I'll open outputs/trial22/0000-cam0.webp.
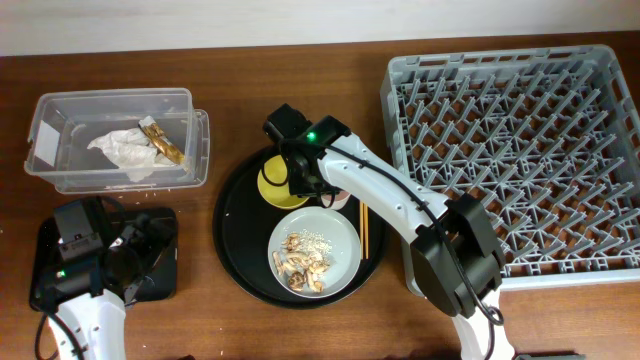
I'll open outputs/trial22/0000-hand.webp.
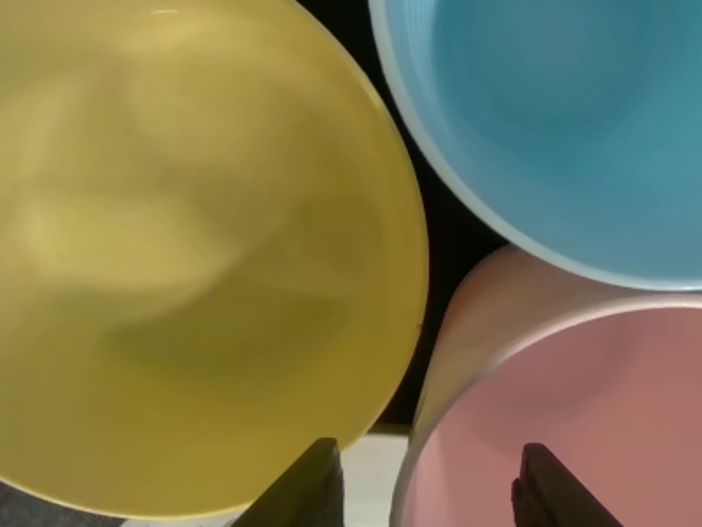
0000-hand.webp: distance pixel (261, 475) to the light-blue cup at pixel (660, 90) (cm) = 13.2
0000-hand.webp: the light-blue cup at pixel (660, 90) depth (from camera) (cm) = 13.0
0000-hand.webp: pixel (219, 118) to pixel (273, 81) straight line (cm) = 1.8
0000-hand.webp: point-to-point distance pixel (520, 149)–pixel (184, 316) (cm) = 10.5
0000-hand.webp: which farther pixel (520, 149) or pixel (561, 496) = pixel (520, 149)
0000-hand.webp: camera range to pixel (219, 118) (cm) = 15.6
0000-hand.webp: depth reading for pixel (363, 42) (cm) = 14.7
